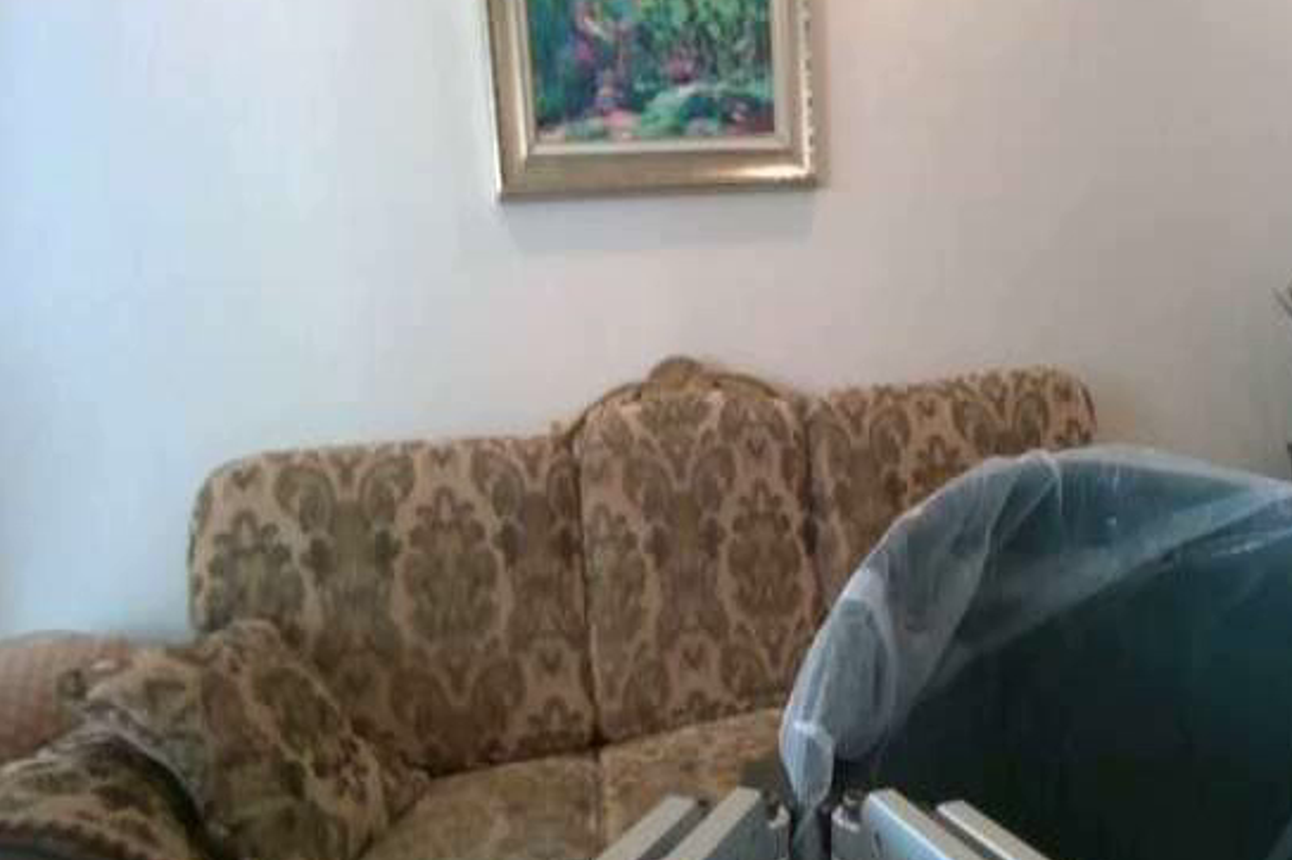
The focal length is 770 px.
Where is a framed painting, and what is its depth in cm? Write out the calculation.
Pixel: (649, 62)
Edges: (494, 72), (810, 58)
Size in pixels = sqrt((810 - 494)^2 + (72 - 58)^2) = 316 px
True size: about 77.7 cm
Depth = focal length * true size / size in pixels = 770 * 77.7 / 316 = 189.3 cm
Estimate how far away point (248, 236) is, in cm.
172.9
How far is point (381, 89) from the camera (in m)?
1.772
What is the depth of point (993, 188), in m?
2.164
